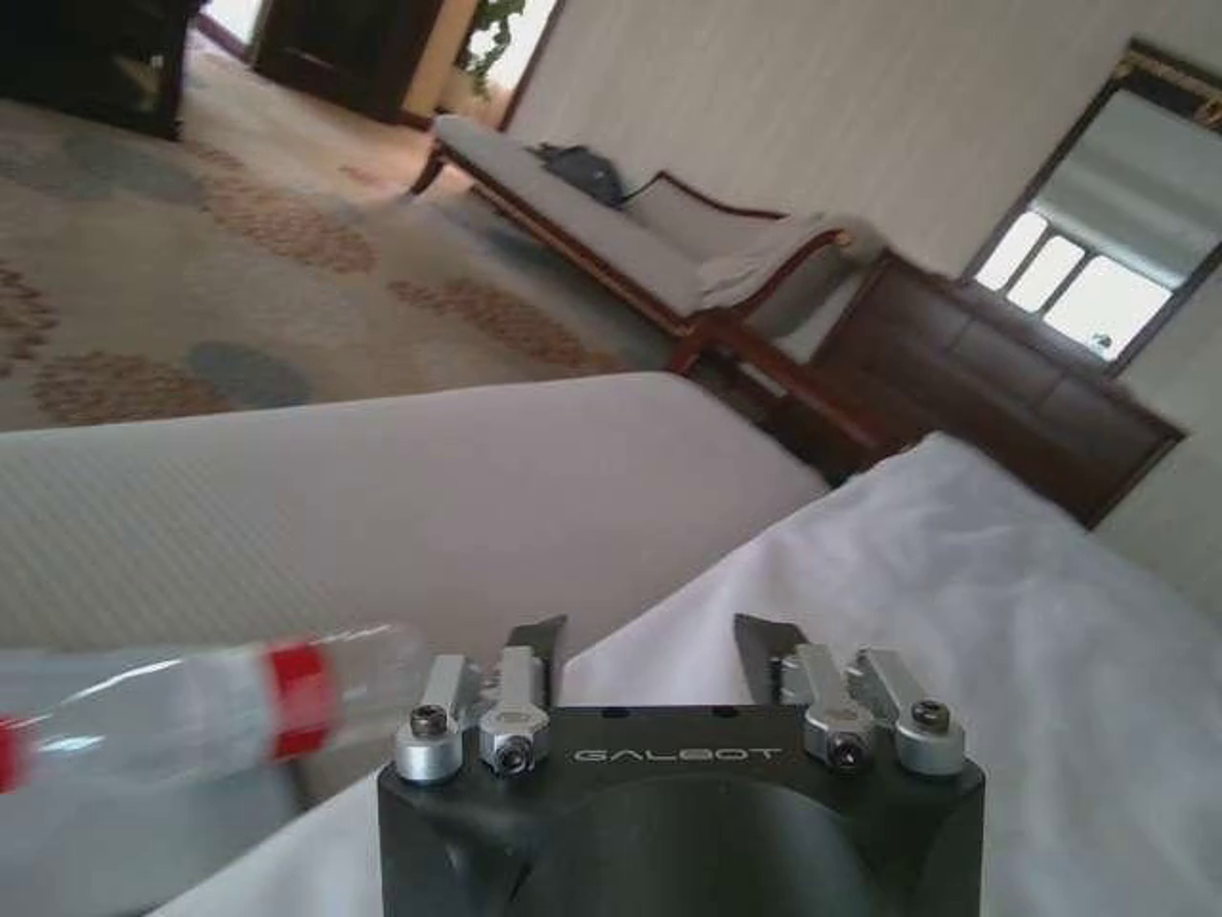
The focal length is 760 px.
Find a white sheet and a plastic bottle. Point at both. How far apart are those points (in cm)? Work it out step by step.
White sheet: pixel (1079, 673), depth ~ 66.9 cm
Plastic bottle: pixel (210, 715), depth ~ 35.2 cm
Difference in the image plane ~ 60.9 cm
Depth difference = 66.9 - 35.2 = 31.7 cm
Total distance = sqrt(difference in the image plane**2 + depth difference**2) = sqrt(60.9**2 + 31.7**2) = 68.7 cm
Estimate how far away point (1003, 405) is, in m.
2.675
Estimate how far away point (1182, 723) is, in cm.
68.2
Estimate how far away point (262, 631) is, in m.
0.476
